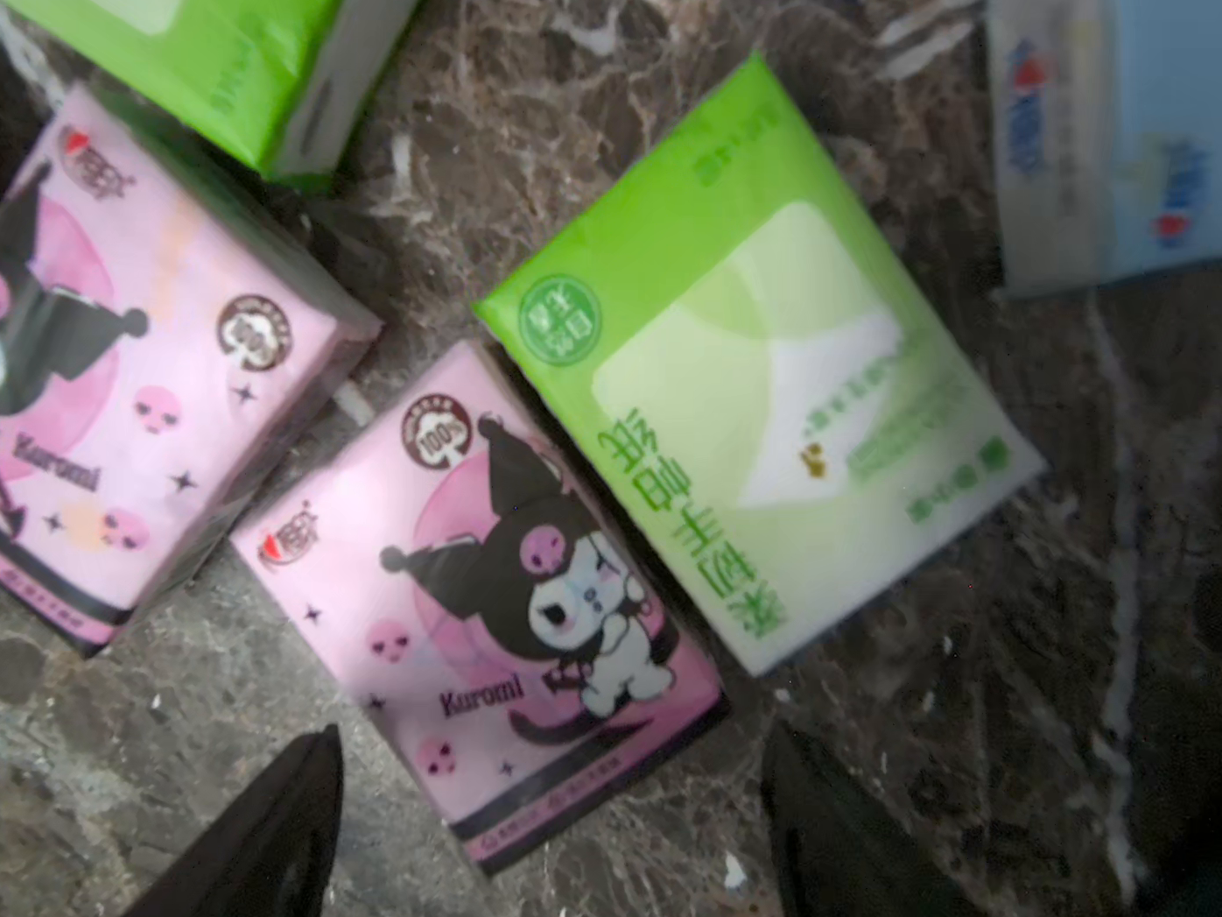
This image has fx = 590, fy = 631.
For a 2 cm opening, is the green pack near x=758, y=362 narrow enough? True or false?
false
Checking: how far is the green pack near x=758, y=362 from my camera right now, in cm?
~8.5 cm
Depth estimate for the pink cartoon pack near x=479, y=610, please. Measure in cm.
~9.4 cm
